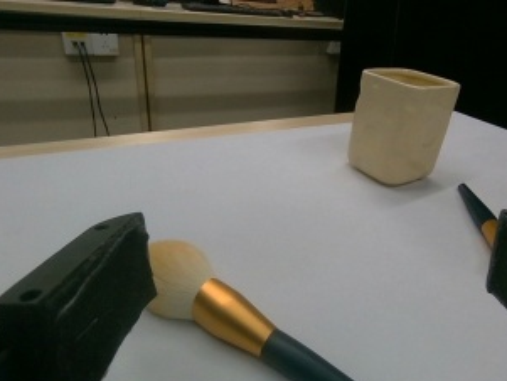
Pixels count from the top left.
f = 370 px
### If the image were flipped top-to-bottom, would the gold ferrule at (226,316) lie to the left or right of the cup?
left

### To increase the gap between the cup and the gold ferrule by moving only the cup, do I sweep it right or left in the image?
right

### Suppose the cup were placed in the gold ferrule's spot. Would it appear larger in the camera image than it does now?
yes

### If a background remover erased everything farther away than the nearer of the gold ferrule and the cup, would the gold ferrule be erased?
no

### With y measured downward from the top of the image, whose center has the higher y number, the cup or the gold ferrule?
the gold ferrule

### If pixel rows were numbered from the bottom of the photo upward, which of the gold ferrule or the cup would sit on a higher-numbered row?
the cup

